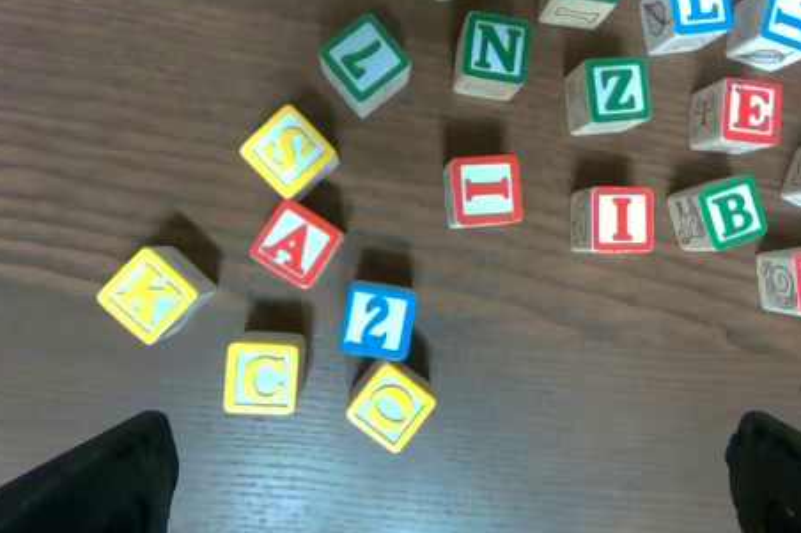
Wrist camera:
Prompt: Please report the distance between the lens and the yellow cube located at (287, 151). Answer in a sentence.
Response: The estimated depth of the yellow cube located at (287, 151) from the camera is 25 centimeters.

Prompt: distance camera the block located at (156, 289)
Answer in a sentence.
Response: Along the camera's viewing axis, the block located at (156, 289) is 24 centimeters out.

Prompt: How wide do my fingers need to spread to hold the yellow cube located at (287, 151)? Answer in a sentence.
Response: A gripper closing on the yellow cube located at (287, 151) needs an opening of about 3 centimeters.

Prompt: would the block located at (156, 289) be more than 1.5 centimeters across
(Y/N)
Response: Y

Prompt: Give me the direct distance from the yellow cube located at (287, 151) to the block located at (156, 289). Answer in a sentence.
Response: A string stretched from the yellow cube located at (287, 151) to the block located at (156, 289) would measure 8 centimeters.

